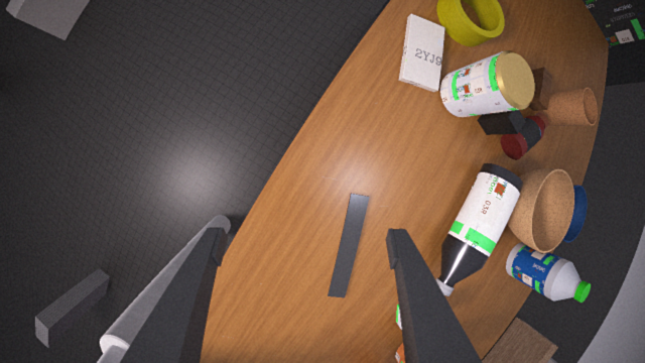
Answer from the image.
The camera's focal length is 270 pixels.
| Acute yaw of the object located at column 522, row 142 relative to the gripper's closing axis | 30 degrees |
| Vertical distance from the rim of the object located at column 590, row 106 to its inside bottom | 0.098m |
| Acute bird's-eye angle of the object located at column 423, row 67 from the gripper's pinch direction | 78 degrees |
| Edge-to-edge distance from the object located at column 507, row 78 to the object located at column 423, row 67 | 0.007m |
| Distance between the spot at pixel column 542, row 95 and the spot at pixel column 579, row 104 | 0.069m |
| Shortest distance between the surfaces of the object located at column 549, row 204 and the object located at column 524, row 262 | 0.011m |
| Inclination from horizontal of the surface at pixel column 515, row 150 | 90 degrees |
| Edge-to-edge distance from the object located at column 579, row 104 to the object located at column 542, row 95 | 0.008m |
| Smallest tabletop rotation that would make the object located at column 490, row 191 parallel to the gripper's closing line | 60 degrees |
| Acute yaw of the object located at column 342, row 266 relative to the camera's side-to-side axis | 79 degrees |
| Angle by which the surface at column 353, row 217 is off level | 0 degrees |
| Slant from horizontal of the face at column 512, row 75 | 0 degrees |
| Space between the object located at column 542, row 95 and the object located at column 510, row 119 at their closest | 0.092m |
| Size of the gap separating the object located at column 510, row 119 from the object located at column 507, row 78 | 0.016m |
